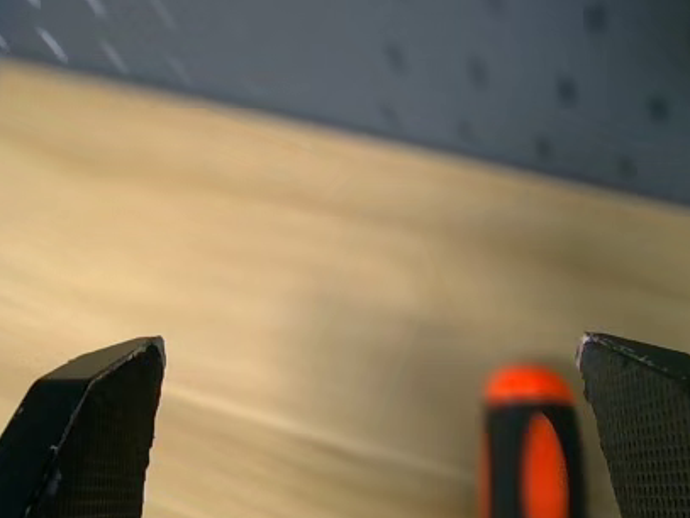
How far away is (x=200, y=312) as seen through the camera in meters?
0.21

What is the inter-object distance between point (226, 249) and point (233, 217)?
0.042 feet

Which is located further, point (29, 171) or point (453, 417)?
point (29, 171)

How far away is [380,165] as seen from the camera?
0.24 m

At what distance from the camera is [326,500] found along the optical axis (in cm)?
18.2

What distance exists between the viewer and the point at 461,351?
20.2 centimetres

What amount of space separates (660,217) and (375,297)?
98mm

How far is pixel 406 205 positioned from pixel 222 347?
7.7 cm

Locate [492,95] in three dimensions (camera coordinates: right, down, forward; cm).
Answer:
(4.7, -5.2, 22.2)

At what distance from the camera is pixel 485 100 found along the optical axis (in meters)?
0.23

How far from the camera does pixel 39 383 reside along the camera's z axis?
0.07 metres

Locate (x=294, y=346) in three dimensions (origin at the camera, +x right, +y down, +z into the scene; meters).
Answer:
(-0.016, 0.027, 0.205)

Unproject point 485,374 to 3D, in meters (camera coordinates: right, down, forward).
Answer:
(0.041, 0.035, 0.198)

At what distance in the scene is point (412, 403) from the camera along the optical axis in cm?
19.4

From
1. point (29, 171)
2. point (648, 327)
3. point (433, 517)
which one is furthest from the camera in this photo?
point (29, 171)

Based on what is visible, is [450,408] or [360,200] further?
[360,200]

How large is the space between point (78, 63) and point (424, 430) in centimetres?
20.4

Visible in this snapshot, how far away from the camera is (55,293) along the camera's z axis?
0.22 metres

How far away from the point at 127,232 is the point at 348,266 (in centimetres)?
7.6

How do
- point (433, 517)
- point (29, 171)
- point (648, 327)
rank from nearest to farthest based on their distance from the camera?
point (433, 517) → point (648, 327) → point (29, 171)

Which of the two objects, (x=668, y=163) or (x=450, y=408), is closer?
(x=450, y=408)

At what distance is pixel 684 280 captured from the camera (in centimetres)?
21.4

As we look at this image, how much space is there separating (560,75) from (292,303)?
107 mm
